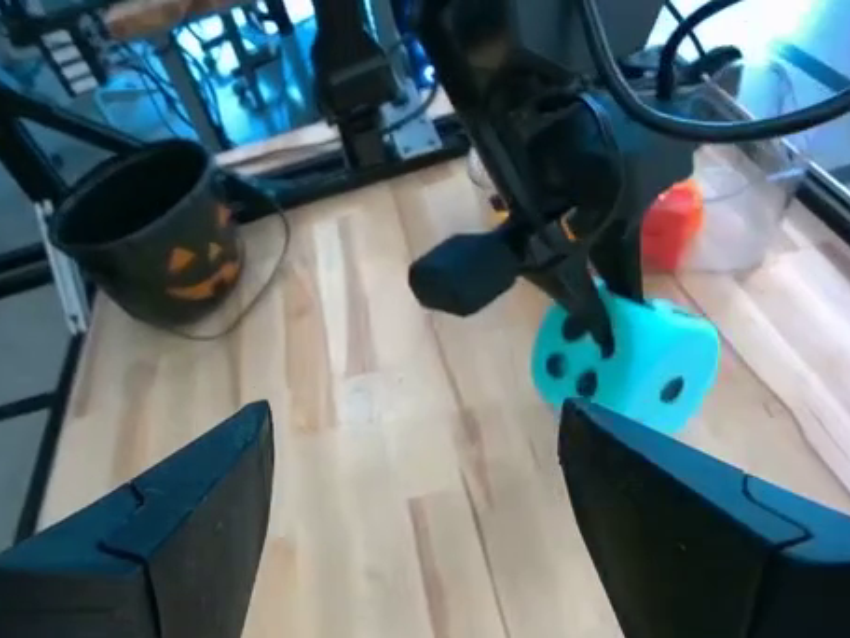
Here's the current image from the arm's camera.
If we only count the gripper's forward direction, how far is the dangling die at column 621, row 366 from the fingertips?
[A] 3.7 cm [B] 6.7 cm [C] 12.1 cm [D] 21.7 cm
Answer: D
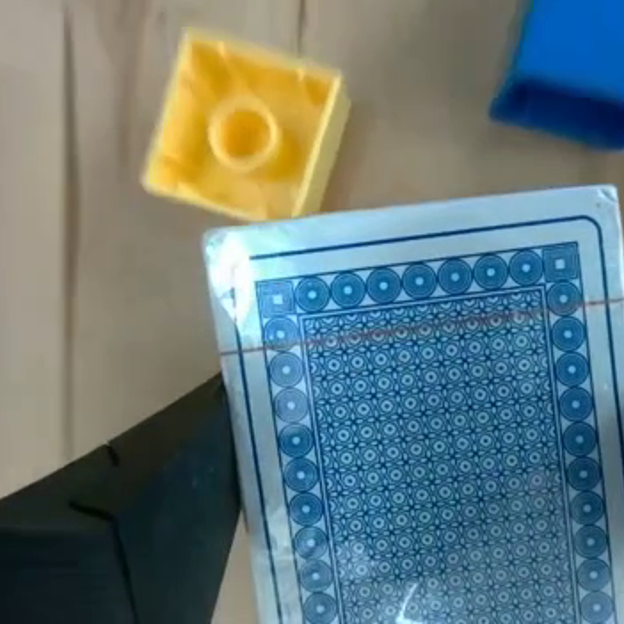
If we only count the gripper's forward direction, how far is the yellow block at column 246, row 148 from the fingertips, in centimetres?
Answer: 2.0 cm.
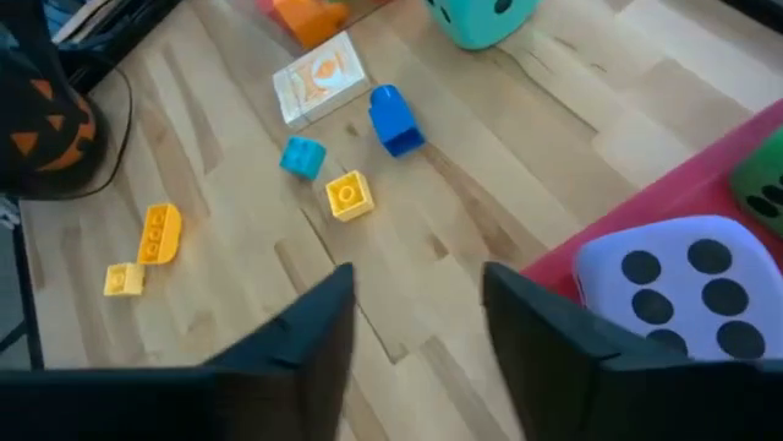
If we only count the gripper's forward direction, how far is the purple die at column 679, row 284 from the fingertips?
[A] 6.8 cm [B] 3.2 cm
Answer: A
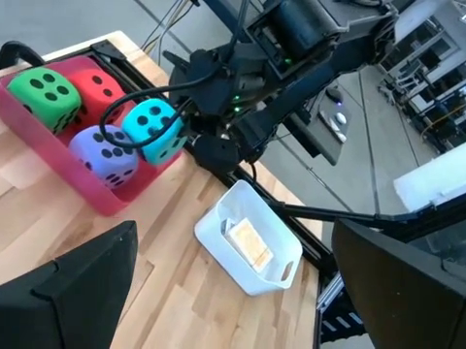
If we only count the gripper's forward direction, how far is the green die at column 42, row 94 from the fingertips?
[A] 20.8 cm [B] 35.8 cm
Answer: B
